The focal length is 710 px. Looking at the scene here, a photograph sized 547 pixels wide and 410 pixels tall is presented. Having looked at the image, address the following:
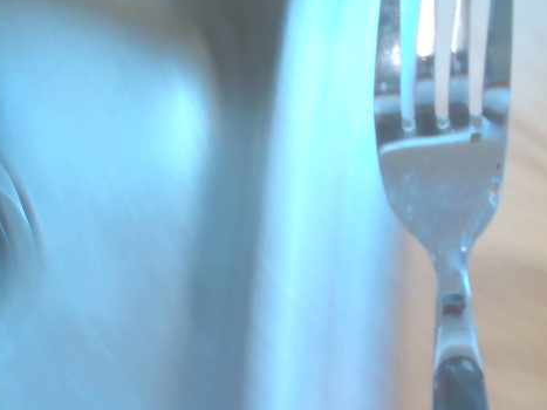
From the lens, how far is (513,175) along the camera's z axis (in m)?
0.234

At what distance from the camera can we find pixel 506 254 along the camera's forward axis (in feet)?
0.761

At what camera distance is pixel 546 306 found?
0.232m

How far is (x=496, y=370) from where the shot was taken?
22.9cm

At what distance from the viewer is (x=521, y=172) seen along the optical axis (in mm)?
234

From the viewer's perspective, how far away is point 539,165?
0.770ft

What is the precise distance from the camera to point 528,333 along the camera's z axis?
0.757ft

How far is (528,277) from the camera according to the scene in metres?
0.232

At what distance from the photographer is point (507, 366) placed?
22.9cm
